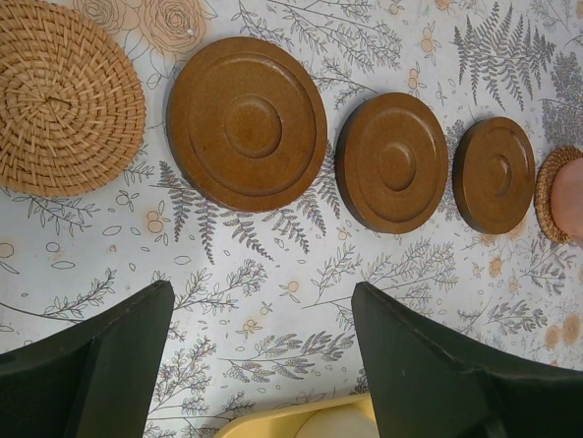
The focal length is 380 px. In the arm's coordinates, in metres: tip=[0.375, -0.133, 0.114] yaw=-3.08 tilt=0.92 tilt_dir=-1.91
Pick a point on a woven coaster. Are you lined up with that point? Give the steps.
Woven coaster: pixel (47, 96)
Spot straight below the gripper: (188, 262)
Error right in the picture ≈ -0.076 m
Error up in the picture ≈ 0.090 m
Picture right, in the arm's axes = (cos(yaw), sin(yaw)) = (cos(-3.08), sin(-3.08)) = (-0.998, -0.062)
Picture up, in the arm's axes = (-sin(yaw), cos(yaw)) = (0.062, -0.998)
Move = error right × picture right + error up × picture up = -0.076 × (-0.998, -0.062) + 0.090 × (0.062, -0.998) = (0.081, -0.085) m
Goal = tip + move = (0.375, -0.133) + (0.081, -0.085) = (0.456, -0.218) m
Distance to move = √(0.081² + (-0.085)²) = 0.117 m
Lined up (within 0.02 m)? 0.117 ≥ 0.02, so no
